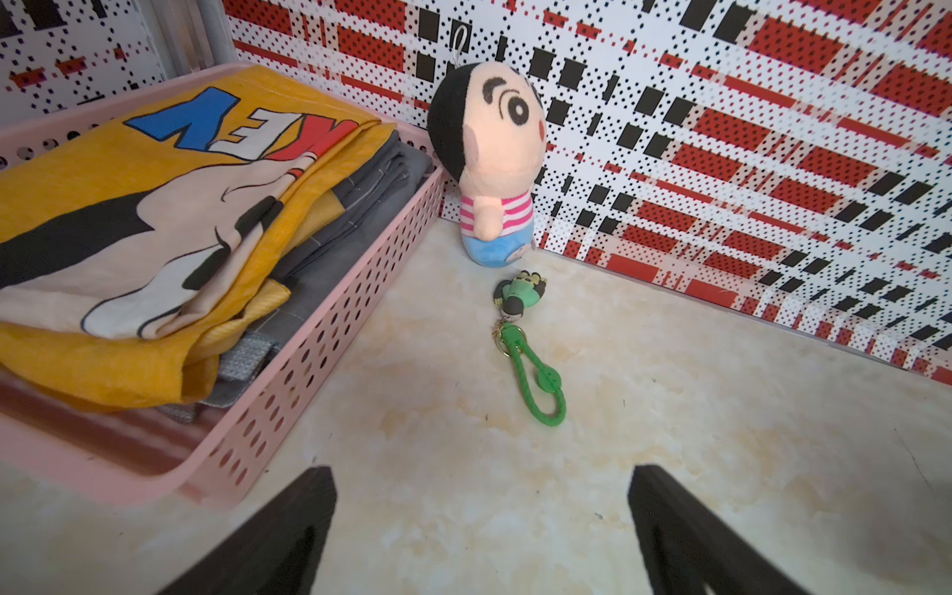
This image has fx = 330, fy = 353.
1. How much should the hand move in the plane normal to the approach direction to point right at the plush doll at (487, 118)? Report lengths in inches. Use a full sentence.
The sideways and vertical offset from the gripper's axis to the plush doll at (487, 118) is 0.2 inches right and 3.3 inches up.
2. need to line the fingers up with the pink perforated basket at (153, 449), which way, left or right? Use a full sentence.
Aligning the TCP with the pink perforated basket requires a shift to the left.
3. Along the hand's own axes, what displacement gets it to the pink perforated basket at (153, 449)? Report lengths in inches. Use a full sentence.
The TCP reaches the pink perforated basket at (153, 449) after a tool-frame translation of 7.7 inches left, 3.1 inches down and 3.0 inches forward.
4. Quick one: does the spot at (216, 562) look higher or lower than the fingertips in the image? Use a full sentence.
The spot at (216, 562) is lower in the image.
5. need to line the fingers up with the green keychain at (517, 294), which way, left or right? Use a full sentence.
Aligning the TCP with the green keychain requires a shift to the right.
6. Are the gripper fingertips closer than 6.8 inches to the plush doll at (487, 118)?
no
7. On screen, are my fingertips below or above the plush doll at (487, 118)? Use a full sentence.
The fingertips appear below the plush doll at (487, 118) in the picture.
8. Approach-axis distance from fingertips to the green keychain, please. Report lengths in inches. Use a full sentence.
Only counting the approach direction, the green keychain is forward of the fingertip plane by 9.0 inches.
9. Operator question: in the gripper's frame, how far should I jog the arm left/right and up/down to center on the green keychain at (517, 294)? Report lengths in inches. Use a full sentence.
Aligning the claw with the green keychain at (517, 294) in the end effector's frame takes 1.4 inches right and 2.4 inches down.
